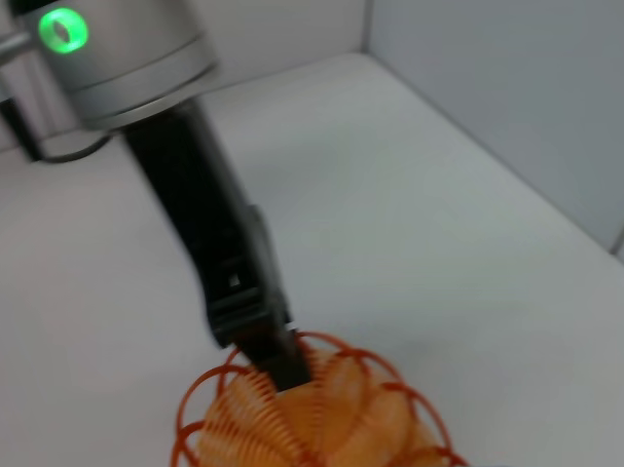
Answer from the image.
1. How far do you reckon the grey wall at (516, 94) is from the basket at (310, 424)? I need it in millimetres. No need to be exact. Answer in a sentence.
As the crow flies, the grey wall at (516, 94) to the basket at (310, 424) is 407 mm.
2. Along the viewing direction, how far away is the grey wall at (516, 94)? I need it in millimetres. No need to be exact. Answer in a sentence.
The camera sees the grey wall at (516, 94) at a depth of 599 mm.
3. Distance of the basket at (310, 424) from the lens? I need it in millimetres. No need to be exact. Answer in a sentence.
In this image, the depth of the basket at (310, 424) is roughly 315 mm.
4. Who's farther from the camera here, the surface at (467, 354) or the surface at (585, 218)? Answer in a sentence.
Ranking the surface at (467, 354) and the surface at (585, 218) by depth, the farther comes out as the surface at (585, 218).
5. Which lies at the greater depth: the surface at (357, 324) or the surface at (318, 405)? Answer in a sentence.
As for the surface at (357, 324) and the surface at (318, 405), the farther away is the surface at (357, 324).
